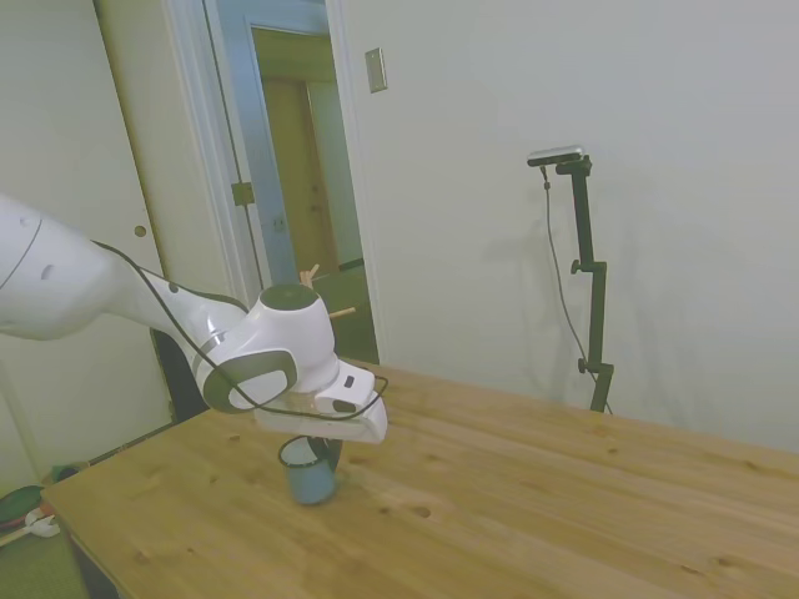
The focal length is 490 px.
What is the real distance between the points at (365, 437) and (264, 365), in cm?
21.7
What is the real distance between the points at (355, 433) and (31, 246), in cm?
45.5
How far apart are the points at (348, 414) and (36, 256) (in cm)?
40.5
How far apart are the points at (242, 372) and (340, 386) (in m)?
0.149
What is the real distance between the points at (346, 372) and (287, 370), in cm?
11.7
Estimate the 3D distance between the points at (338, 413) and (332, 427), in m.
0.050
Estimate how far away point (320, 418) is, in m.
0.711
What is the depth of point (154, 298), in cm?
58.5
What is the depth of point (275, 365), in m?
0.577
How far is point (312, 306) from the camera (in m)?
0.593
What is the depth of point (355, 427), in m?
0.704
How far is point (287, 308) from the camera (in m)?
0.578
